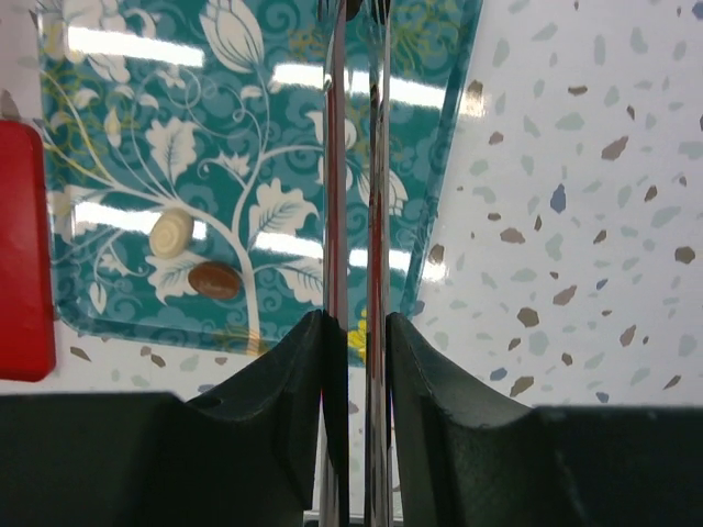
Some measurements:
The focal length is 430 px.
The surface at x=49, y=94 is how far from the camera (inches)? 10.9 inches
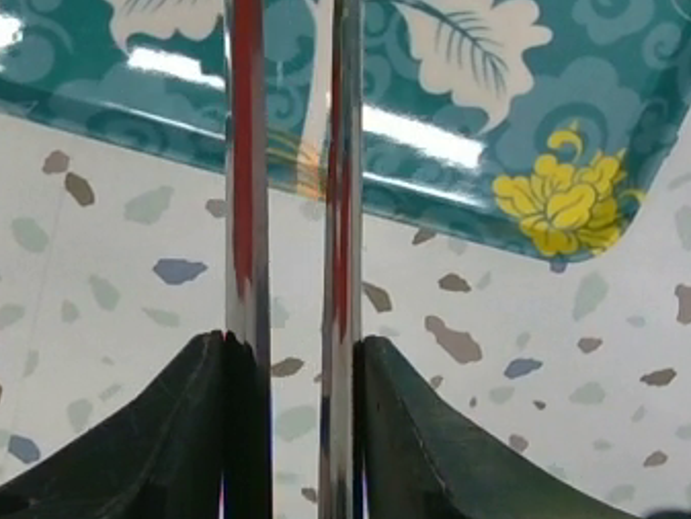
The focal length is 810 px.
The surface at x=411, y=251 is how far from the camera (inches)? 12.4 inches
